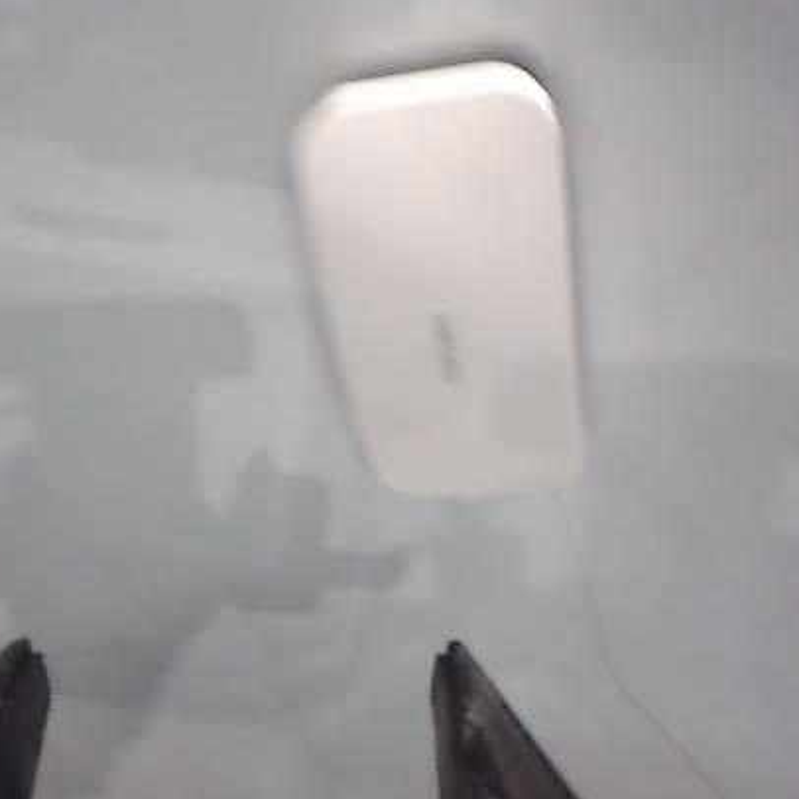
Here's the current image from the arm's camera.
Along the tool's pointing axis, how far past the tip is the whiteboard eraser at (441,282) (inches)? ~5.6 inches
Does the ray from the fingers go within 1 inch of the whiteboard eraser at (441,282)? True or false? False
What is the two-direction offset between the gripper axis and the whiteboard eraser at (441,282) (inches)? 1.4 inches right; 1.1 inches down
